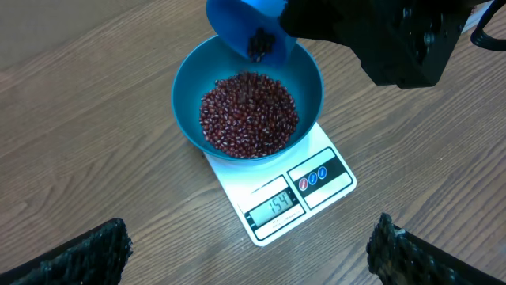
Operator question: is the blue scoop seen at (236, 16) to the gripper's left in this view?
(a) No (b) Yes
b
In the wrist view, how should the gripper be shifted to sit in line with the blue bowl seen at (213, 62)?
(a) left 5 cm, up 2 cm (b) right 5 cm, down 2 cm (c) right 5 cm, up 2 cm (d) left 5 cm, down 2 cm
a
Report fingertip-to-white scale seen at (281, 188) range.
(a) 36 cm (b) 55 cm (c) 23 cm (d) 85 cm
c
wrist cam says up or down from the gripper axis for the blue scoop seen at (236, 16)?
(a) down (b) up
b
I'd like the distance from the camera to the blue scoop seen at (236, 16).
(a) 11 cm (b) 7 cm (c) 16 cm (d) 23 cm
d
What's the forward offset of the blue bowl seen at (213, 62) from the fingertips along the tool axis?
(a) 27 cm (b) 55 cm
a
